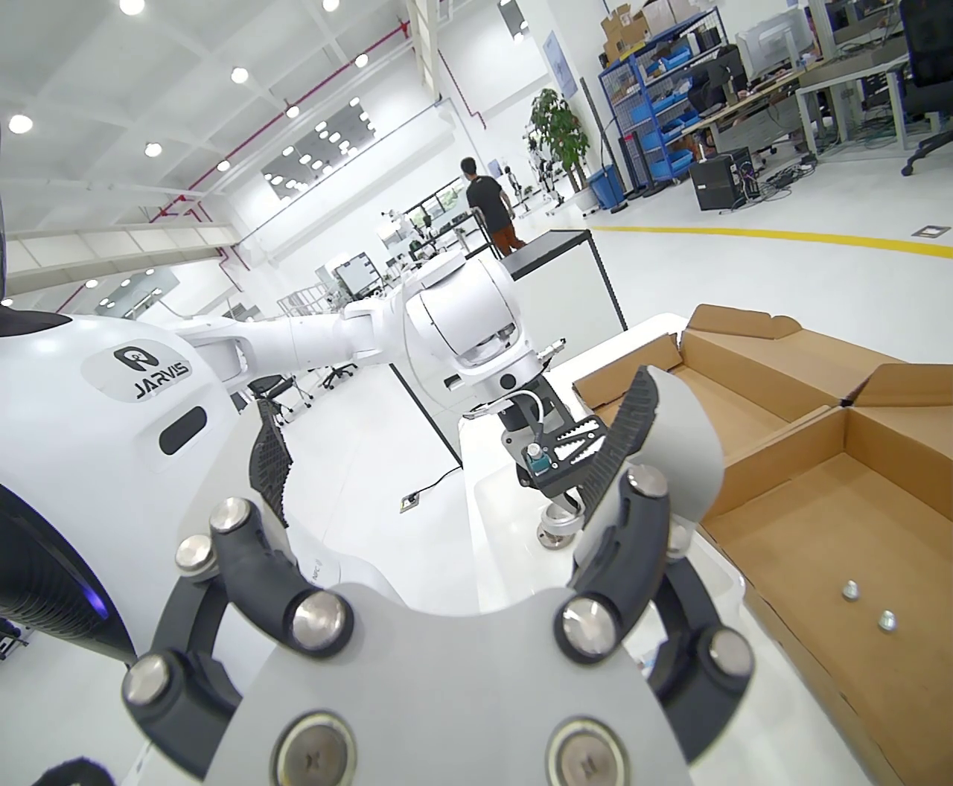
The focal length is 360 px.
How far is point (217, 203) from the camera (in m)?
6.015
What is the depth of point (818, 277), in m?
1.691
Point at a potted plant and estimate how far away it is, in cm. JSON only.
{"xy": [557, 126], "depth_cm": 416.3}
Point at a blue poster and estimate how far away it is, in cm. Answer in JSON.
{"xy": [554, 53], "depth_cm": 387.2}
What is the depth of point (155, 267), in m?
5.419
